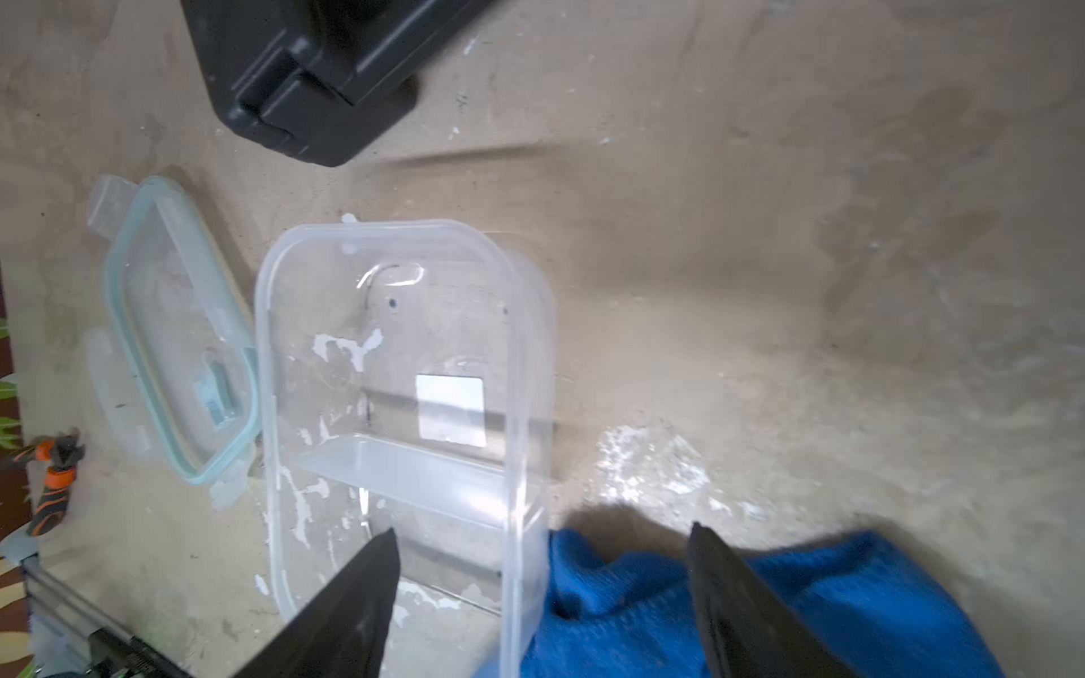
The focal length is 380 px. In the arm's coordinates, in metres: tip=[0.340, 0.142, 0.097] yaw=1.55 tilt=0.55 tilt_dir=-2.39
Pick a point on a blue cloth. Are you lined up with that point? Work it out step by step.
Blue cloth: pixel (619, 627)
Going straight down, the gripper lands at: (617, 439)
Error right in the image ≈ 0.007 m
Error up in the image ≈ -0.067 m
Image right, in the arm's axes = (cos(yaw), sin(yaw)) = (cos(1.55), sin(1.55)) = (0.021, 1.000)
Image up, in the arm's axes = (-sin(yaw), cos(yaw)) = (-1.000, 0.021)
Move = error right * image right + error up * image up = 0.007 * (0.021, 1.000) + (-0.067) * (-1.000, 0.021) = (0.067, 0.006) m
Goal = tip + move = (0.340, 0.142) + (0.067, 0.006) = (0.407, 0.148) m
Length of the move = sqrt(0.067^2 + 0.006^2) = 0.067 m
Lined up (within 0.02 m)? 0.067 >= 0.02, so no
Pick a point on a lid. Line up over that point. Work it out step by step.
Lid: pixel (182, 328)
Going straight down, the gripper lands at: (617, 439)
Error right in the image ≈ -0.354 m
Error up in the image ≈ 0.037 m
Image right, in the arm's axes = (cos(yaw), sin(yaw)) = (cos(1.55), sin(1.55)) = (0.021, 1.000)
Image up, in the arm's axes = (-sin(yaw), cos(yaw)) = (-1.000, 0.021)
Move = error right * image right + error up * image up = -0.354 * (0.021, 1.000) + 0.037 * (-1.000, 0.021) = (-0.044, -0.353) m
Goal = tip + move = (0.340, 0.142) + (-0.044, -0.353) = (0.296, -0.211) m
Length of the move = sqrt((-0.044)^2 + (-0.353)^2) = 0.356 m
Lined up to begin with (within 0.02 m)? 0.356 >= 0.02, so no
